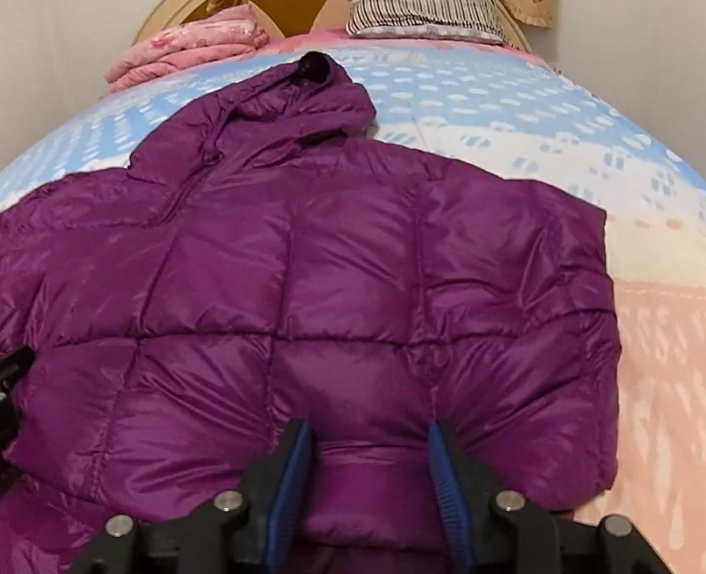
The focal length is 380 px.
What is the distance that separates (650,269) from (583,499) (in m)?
0.167

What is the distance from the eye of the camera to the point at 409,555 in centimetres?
7.6

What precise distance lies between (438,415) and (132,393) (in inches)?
4.40

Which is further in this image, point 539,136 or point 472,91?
point 472,91

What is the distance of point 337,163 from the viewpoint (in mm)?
251

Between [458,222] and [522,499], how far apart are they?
0.127 m

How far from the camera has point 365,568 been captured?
0.244ft

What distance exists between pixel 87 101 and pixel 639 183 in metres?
2.425

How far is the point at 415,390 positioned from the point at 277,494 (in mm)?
61

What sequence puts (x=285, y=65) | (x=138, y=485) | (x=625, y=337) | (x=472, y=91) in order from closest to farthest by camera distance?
(x=138, y=485) < (x=625, y=337) < (x=285, y=65) < (x=472, y=91)

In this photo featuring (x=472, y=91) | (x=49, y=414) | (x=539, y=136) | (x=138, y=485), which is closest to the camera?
(x=138, y=485)

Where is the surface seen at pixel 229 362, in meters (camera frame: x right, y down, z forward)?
(-0.044, 0.026, 0.127)

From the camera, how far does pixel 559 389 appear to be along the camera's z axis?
0.107 metres

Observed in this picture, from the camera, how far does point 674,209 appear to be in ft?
0.773

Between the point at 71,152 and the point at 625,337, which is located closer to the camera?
the point at 625,337

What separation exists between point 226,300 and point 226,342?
2.4 centimetres

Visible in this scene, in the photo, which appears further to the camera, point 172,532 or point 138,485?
point 138,485

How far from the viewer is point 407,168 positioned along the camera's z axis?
24.0 centimetres

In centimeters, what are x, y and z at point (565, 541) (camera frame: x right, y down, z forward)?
(4.4, 5.0, 5.4)

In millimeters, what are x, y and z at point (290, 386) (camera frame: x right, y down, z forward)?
(-21, 33, 121)

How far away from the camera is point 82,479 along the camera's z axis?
92mm

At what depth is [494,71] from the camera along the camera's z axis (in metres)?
0.615

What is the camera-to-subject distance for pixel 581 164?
0.947ft
